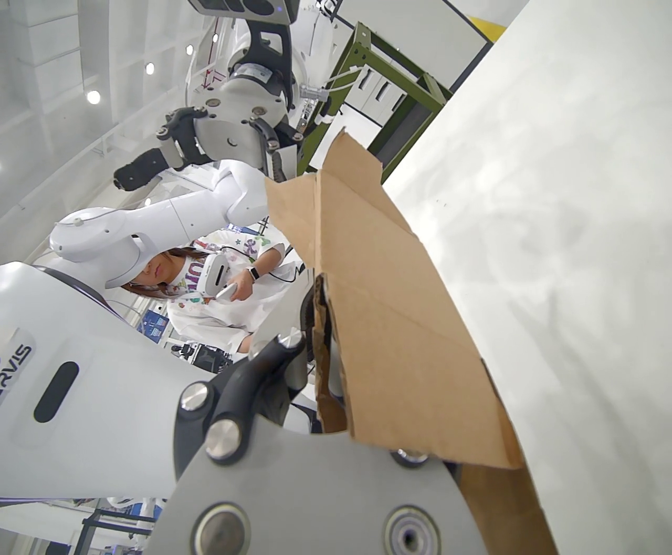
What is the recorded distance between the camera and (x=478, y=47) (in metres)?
1.067

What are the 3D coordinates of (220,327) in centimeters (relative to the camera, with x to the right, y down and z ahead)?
(-41.9, 25.2, 91.4)

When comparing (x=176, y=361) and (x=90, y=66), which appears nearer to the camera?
(x=176, y=361)

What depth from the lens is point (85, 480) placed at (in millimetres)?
260

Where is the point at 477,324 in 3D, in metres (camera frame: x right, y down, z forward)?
(0.159, 0.071, 0.268)

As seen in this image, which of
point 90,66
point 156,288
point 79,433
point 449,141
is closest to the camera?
point 79,433

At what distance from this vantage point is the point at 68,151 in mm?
3548

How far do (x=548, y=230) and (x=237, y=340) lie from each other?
96.2cm

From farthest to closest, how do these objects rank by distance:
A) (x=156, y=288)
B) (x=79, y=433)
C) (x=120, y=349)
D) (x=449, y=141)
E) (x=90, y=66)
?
(x=90, y=66) → (x=156, y=288) → (x=449, y=141) → (x=120, y=349) → (x=79, y=433)

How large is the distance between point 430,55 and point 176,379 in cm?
154.7

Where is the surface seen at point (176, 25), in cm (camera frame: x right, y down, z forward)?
(-289.3, -431.4, 426.9)

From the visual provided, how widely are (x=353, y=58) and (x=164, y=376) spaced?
32.71 inches

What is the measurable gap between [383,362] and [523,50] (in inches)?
18.20

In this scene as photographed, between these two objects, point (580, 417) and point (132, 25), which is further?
point (132, 25)

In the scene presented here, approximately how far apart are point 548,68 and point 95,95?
5.653m

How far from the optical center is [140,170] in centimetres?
17.6

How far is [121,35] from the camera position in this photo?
341.3cm

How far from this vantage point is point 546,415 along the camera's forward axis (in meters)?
0.183

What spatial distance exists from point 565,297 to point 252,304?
2.802 ft

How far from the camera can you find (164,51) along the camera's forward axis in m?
4.348

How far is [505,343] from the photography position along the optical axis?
234 mm

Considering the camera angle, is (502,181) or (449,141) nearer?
(502,181)

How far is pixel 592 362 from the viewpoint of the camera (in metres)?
0.169
